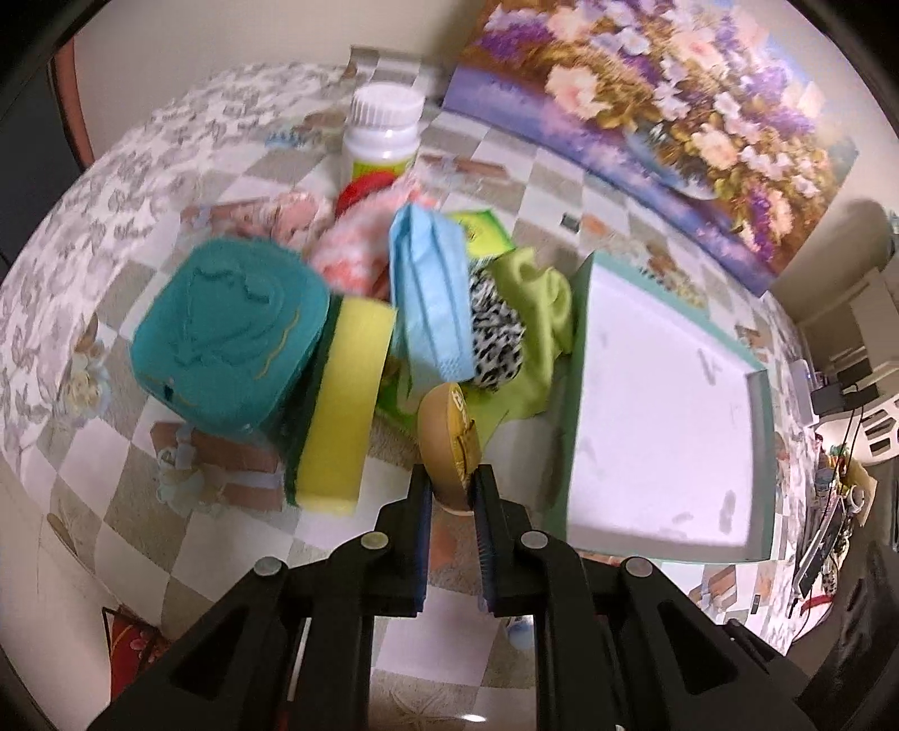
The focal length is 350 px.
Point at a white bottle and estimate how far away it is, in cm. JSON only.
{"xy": [382, 138], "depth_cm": 18.9}
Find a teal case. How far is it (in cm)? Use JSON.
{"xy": [229, 336], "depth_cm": 11.2}
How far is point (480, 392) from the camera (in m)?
0.199
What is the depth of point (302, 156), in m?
0.267
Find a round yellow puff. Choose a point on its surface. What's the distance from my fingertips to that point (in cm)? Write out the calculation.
Where the fingertips would meet: at (447, 476), depth ≈ 13.1 cm
Round yellow puff: at (448, 435), depth ≈ 10.8 cm
Forward = object depth − fingertip depth = 10.8 − 13.1 = -2.3 cm
Right of the fingertips ≈ 0.0 cm
Down from the fingertips ≈ -1.9 cm
Distance = √(forward² + right² + down²) = √((-2.3)² + 0.0² + (-1.9)²) = 3.0 cm
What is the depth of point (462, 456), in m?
0.112
